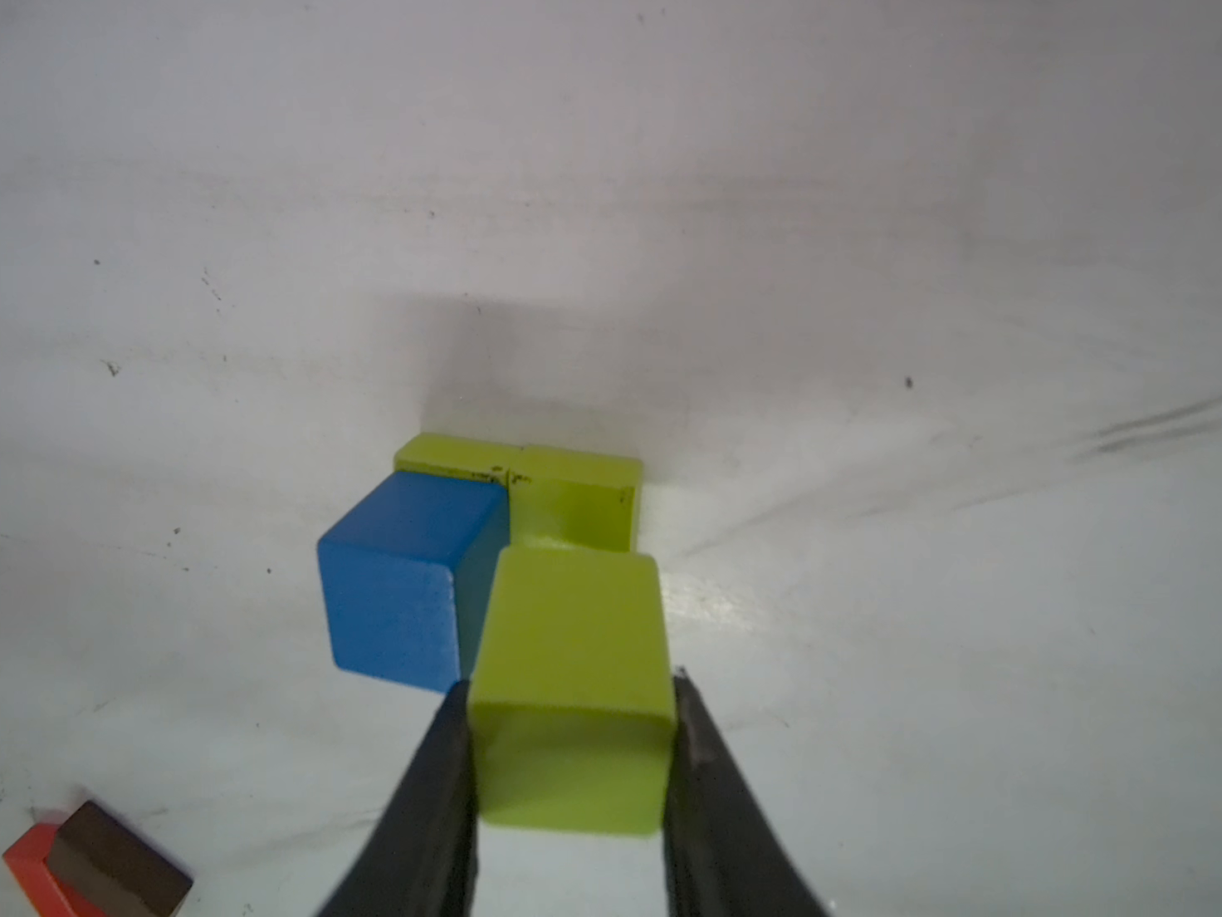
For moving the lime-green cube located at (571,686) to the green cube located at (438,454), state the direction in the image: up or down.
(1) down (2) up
(2) up
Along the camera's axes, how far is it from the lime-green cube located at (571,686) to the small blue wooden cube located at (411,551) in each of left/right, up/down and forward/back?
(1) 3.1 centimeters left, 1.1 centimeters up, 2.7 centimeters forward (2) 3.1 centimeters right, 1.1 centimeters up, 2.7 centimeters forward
(1) 3.1 centimeters left, 1.1 centimeters up, 2.7 centimeters forward
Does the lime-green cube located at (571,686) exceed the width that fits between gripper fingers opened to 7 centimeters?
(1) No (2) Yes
(1) No
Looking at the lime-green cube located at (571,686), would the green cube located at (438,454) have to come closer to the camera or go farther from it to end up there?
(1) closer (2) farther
(1) closer
